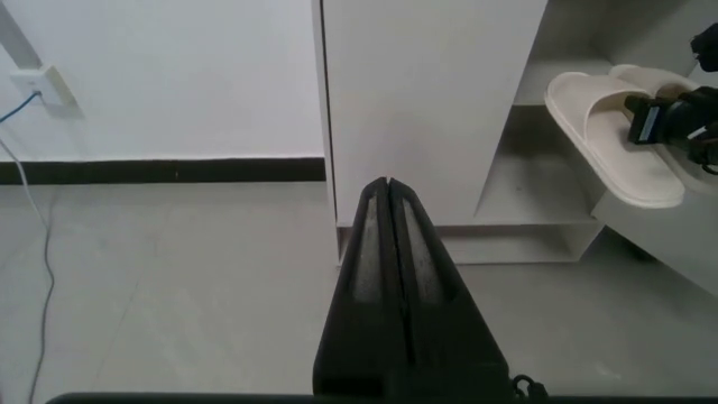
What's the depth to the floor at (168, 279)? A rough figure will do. Approximately 27 inches.
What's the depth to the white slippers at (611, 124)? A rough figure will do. Approximately 15 inches.
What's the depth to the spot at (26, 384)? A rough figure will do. Approximately 22 inches.
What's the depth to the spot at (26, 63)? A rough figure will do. Approximately 25 inches.
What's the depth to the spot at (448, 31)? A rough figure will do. Approximately 15 inches.
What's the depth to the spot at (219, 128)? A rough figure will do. Approximately 29 inches.
